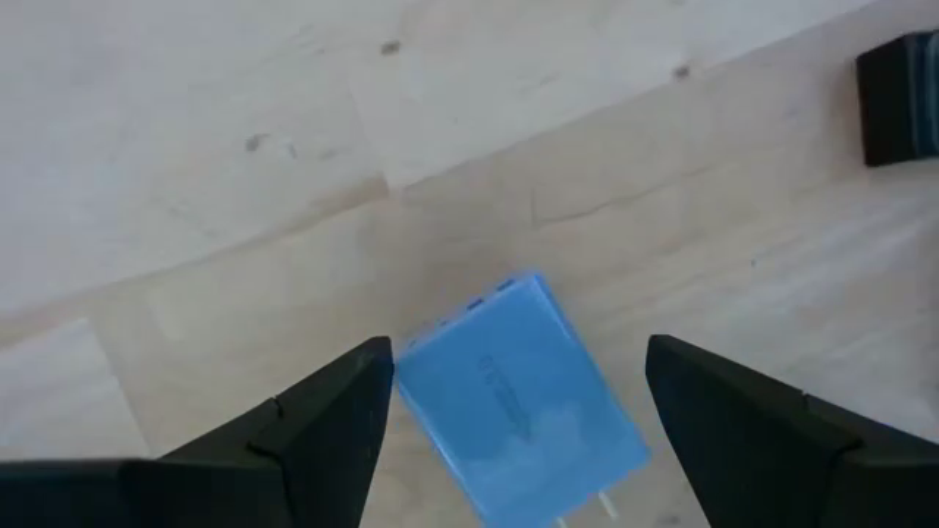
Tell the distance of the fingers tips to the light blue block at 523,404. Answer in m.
0.012 m
